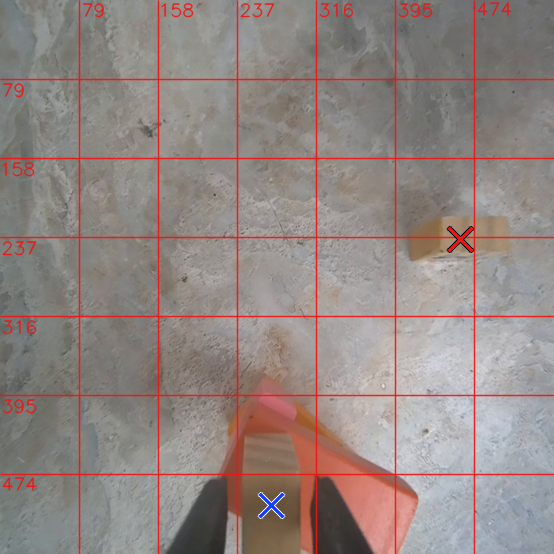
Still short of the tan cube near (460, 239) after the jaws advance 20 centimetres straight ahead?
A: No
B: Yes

A

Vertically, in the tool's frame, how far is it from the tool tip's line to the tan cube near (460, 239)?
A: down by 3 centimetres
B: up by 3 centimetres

B

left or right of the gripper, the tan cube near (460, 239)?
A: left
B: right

B

